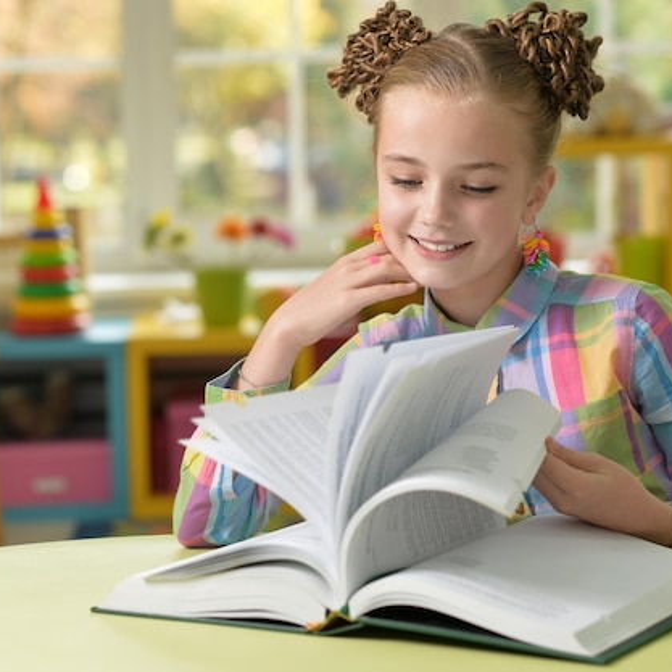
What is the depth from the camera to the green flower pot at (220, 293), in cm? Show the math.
Opposite edges: (220, 267), (220, 328)
Real span across the line of sight ≈ 13.9 cm
Apparent span = 328 - 267 = 61 px
Focal length ≈ 1620 px
Depth = focal length × real span / apparent span = 1620 × 13.9 / 61 = 369.1 cm
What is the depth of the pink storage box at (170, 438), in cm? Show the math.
Opposite edges: (188, 397), (157, 492)
Real span across the line of sight ≈ 22.4 cm
Apparent span = √((188 - 157)² + (492 - 397)²) = 100 px
Depth = focal length × real span / apparent span = 1620 × 22.4 / 100 = 362.9 cm
